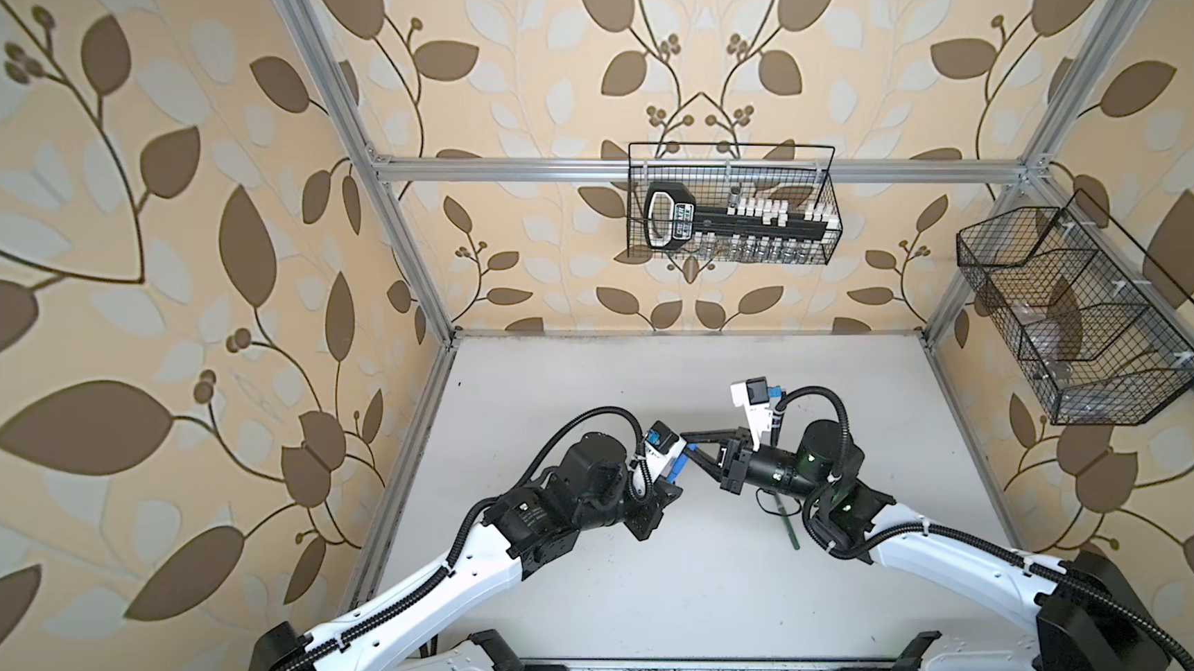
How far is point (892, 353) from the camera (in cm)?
119.1
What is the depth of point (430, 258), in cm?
110.0
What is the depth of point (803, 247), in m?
0.882
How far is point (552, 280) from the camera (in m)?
1.144
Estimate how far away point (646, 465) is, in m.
0.625
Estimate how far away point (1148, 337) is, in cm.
67.8
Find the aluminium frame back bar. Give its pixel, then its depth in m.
(788, 169), 0.915 m
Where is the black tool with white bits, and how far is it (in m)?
(765, 214), 0.832 m
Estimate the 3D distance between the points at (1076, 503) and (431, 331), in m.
1.328
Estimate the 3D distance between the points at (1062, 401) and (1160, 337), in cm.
15.7
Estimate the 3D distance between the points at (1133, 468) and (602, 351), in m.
0.973
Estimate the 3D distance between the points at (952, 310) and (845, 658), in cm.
81.1
